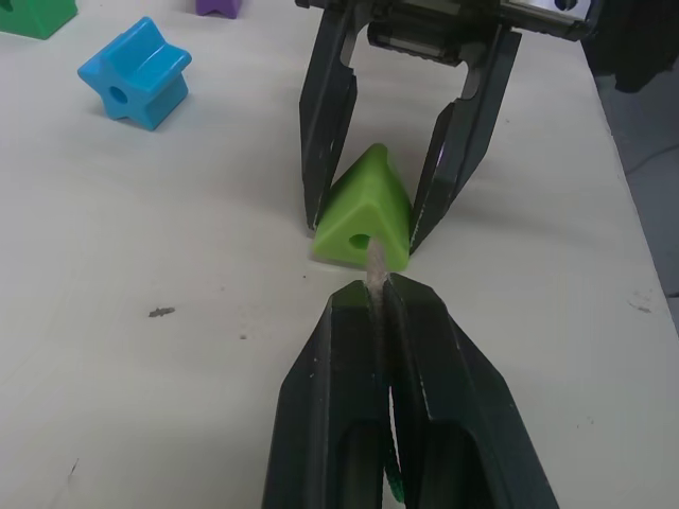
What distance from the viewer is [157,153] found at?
161 mm

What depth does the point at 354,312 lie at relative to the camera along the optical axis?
7.7 centimetres

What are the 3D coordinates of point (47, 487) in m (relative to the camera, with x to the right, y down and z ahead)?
(-0.067, 0.055, 0.096)

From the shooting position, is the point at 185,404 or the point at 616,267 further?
the point at 616,267

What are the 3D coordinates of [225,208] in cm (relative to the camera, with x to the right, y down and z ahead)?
(-4.0, -1.6, 14.8)

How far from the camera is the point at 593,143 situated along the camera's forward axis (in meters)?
0.189

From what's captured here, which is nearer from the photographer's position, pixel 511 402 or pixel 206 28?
pixel 511 402

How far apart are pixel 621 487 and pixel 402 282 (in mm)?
82

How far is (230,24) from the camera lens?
0.221 m

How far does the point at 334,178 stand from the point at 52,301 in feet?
0.335

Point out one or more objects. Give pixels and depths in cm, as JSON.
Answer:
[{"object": "lime-green wedge block", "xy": [366, 212], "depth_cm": 12.5}]

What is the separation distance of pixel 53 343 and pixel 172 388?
3.7 centimetres

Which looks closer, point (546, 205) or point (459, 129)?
point (459, 129)

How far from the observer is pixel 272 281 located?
0.436 feet

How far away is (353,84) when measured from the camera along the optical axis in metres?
0.135

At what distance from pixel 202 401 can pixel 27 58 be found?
0.605 feet

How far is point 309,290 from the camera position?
0.434ft

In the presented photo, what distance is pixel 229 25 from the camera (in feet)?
0.721
